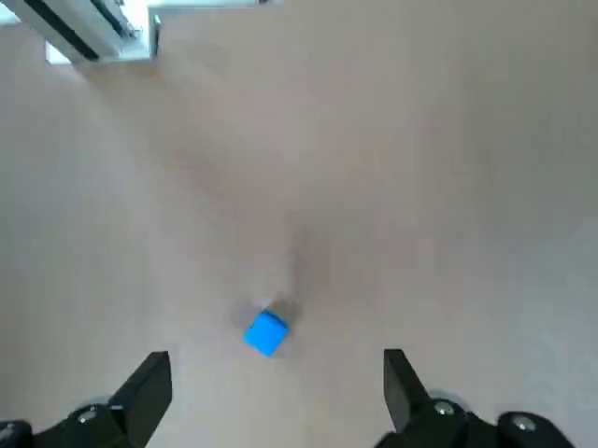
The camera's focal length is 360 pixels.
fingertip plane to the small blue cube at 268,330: 65 mm
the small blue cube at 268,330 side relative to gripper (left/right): left
